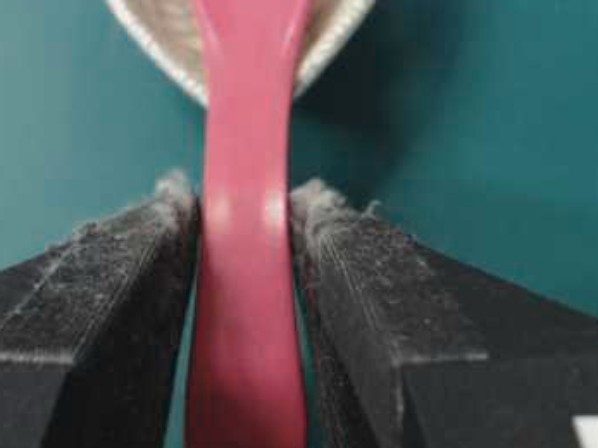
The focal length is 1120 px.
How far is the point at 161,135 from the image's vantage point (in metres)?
0.22

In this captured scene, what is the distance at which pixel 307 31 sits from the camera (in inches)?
7.92

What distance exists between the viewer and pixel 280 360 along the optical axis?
0.16 m

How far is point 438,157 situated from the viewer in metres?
0.21

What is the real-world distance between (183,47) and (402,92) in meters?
0.05

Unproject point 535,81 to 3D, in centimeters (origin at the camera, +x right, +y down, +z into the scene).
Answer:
(4.7, -2.8, 22.2)

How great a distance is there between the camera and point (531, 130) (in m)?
0.22

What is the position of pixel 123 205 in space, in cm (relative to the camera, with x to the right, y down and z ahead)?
(-3.3, -0.3, 21.0)

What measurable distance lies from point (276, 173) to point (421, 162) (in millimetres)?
47

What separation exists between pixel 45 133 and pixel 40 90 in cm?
1.0

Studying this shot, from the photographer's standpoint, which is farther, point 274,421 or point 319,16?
point 319,16

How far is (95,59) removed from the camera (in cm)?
22.5

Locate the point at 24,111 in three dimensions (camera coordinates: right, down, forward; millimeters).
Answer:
(-54, -22, 219)

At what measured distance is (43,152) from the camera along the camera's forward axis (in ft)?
0.71

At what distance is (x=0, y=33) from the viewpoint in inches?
8.96

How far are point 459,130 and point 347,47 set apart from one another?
0.03 metres

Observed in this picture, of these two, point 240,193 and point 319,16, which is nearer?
point 240,193

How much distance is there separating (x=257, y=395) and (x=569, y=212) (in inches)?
3.05

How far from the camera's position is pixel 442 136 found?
21.6 centimetres

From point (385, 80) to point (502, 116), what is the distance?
2.4cm
